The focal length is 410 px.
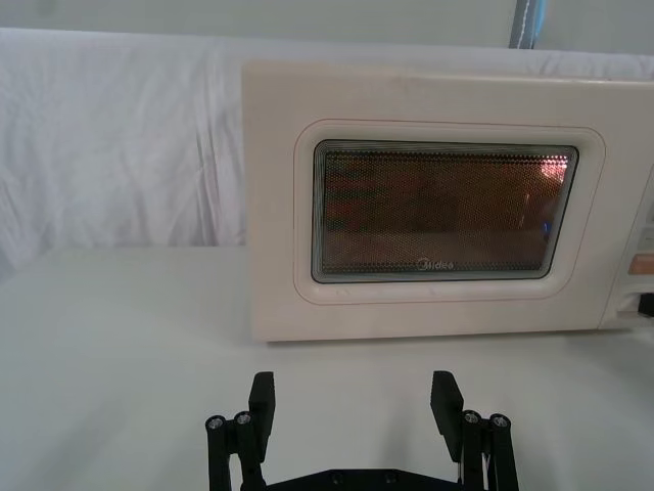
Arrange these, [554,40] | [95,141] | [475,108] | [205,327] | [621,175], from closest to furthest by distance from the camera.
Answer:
[475,108]
[621,175]
[205,327]
[95,141]
[554,40]

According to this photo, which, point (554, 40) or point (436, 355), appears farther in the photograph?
point (554, 40)

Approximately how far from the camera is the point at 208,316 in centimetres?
44.9

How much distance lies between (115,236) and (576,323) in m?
0.671

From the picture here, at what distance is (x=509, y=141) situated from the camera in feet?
1.080

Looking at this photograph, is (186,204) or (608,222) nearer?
(608,222)

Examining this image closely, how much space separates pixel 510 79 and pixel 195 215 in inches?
20.64

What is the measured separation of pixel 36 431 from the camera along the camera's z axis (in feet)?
0.991

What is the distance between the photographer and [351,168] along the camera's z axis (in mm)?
325

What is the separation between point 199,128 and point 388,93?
41.7cm

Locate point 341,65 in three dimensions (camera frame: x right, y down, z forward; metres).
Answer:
(0.009, -0.132, 0.295)

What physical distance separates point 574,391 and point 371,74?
31.6 centimetres

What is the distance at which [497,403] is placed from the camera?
0.333 meters

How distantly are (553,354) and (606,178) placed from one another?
0.565 feet

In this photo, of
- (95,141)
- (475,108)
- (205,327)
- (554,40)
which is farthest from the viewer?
(554,40)

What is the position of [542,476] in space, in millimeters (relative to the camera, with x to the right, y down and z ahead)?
(146, 158, 275)

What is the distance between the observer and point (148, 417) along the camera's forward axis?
0.317m

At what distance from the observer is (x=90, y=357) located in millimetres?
381

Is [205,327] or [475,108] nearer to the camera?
[475,108]

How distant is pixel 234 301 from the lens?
1.572 ft

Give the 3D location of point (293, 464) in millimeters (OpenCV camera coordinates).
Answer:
(-25, 152, 279)

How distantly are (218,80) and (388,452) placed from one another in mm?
553

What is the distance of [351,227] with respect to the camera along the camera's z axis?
347 millimetres
